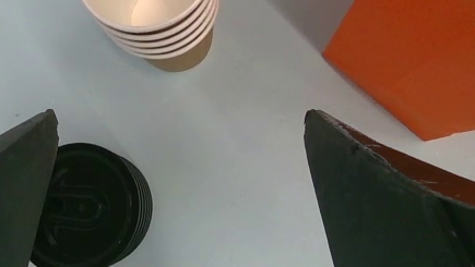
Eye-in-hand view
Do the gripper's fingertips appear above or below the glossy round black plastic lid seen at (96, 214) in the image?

above

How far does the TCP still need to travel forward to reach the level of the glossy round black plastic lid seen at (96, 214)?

3.3 cm

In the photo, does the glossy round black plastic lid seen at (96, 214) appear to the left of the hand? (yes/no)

yes

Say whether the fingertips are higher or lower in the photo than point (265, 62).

lower

